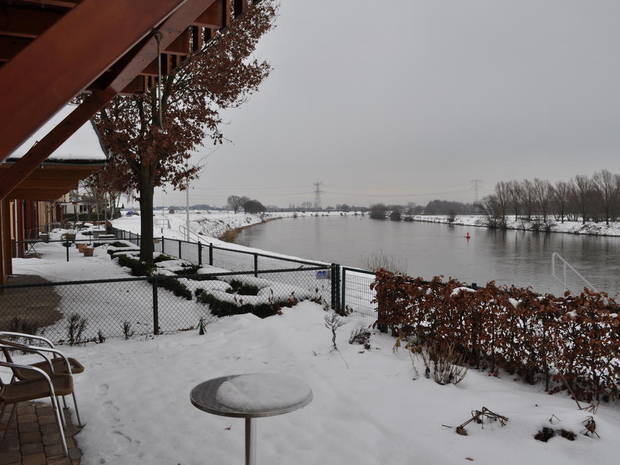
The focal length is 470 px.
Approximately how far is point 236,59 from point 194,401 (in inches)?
559

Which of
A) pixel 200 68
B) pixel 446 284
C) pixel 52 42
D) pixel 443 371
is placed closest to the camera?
pixel 52 42

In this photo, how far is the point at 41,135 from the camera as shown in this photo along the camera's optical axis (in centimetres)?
748

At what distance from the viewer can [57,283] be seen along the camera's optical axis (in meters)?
6.14

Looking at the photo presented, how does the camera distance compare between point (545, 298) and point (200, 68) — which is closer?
point (545, 298)

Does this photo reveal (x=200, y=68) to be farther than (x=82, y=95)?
Yes

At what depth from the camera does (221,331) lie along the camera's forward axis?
23.0 feet

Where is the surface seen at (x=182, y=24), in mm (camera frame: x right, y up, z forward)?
(-668, 1092, 2491)

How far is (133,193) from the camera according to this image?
19.5m

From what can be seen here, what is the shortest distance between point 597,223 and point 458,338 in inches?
2574

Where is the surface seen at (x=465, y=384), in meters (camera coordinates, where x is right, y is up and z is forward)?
(1.55, -1.52, 4.71)

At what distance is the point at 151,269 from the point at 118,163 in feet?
12.3

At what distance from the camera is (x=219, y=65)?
14667 millimetres

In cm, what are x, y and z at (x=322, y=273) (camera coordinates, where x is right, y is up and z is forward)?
(23, -76, 874)

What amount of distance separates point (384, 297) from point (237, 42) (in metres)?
11.7

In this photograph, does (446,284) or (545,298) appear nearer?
(545,298)

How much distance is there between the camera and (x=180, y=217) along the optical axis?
7945 cm

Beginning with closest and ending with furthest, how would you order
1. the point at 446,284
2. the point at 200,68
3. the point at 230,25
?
the point at 230,25 < the point at 446,284 < the point at 200,68

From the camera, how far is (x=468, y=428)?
3808mm

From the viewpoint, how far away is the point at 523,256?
27.1m

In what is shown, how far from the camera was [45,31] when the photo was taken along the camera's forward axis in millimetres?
1561

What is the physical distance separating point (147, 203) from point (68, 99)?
13.6m

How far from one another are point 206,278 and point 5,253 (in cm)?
652
